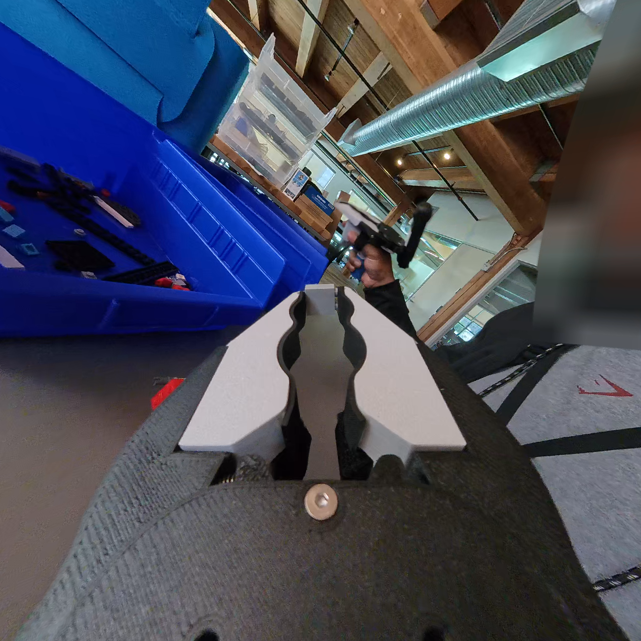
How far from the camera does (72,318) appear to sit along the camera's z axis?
145 millimetres

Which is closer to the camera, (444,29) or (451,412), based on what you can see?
(451,412)

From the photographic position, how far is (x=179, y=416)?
7.0cm

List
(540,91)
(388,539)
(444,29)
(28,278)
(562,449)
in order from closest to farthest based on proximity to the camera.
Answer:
(388,539) → (28,278) → (562,449) → (540,91) → (444,29)

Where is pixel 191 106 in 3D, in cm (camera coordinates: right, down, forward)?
(-19.9, -33.0, 41.4)

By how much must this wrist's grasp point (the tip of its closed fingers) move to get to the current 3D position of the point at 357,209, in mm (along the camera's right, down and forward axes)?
(74, -208, 392)

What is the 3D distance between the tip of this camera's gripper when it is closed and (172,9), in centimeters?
47.6

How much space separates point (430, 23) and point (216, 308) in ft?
13.154

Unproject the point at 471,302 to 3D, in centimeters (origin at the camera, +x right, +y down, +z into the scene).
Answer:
(227.3, -26.9, 404.7)

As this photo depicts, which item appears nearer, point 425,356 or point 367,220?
point 425,356

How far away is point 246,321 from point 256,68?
160.0 centimetres

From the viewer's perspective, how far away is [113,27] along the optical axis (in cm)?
34.4

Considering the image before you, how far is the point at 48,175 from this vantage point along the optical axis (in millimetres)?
287

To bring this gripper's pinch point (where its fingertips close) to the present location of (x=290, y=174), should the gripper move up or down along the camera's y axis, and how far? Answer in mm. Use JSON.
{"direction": "up", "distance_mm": 813}

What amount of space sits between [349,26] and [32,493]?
5.587 m

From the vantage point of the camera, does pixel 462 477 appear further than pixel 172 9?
No

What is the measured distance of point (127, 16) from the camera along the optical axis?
13.44 inches

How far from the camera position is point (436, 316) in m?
4.341

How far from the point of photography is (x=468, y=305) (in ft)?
13.332

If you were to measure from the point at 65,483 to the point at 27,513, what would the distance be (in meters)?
0.014

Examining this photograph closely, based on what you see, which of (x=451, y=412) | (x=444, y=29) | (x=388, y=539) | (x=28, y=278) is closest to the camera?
(x=388, y=539)

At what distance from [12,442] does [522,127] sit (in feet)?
15.243

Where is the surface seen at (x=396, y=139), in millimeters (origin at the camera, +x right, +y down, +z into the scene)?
(1056, -2508, 3724)

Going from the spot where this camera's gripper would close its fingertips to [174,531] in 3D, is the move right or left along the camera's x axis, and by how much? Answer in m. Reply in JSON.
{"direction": "left", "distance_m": 0.026}

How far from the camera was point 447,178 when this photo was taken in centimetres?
495.8

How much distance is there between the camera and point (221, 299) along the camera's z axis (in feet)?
0.747

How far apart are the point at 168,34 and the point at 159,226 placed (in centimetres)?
26.8
